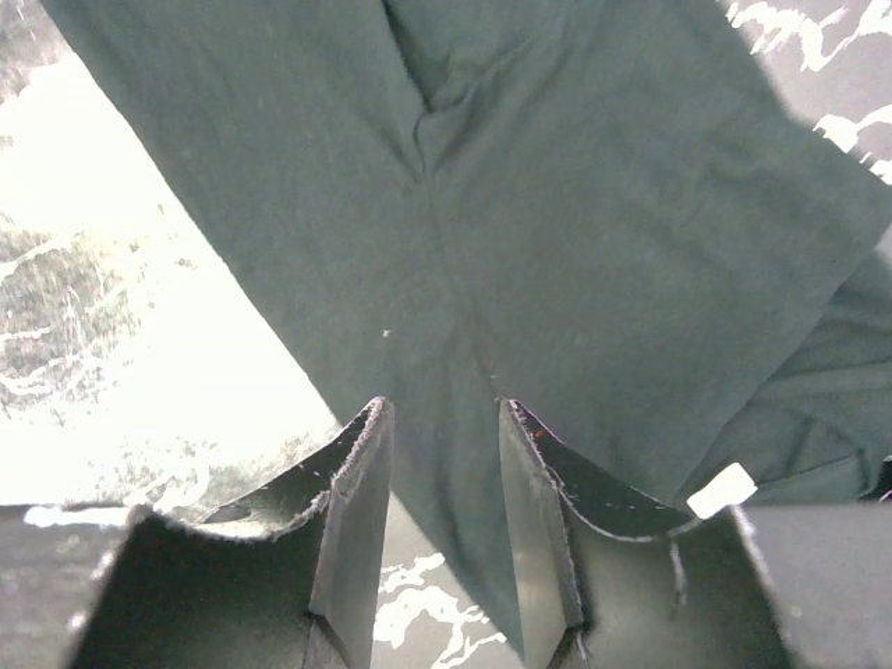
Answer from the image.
From the wrist camera, does the black cloth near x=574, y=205 show up left or right of the gripper?
Answer:
Looks like right.
How big is the gap between the gripper tips and the white tag near x=732, y=487? No need to be exact.
Answer:
approx 221 mm
What is the remaining forward travel for the fingers to reach the black cloth? No need to be exact.
Answer:
I'd say 136 mm.
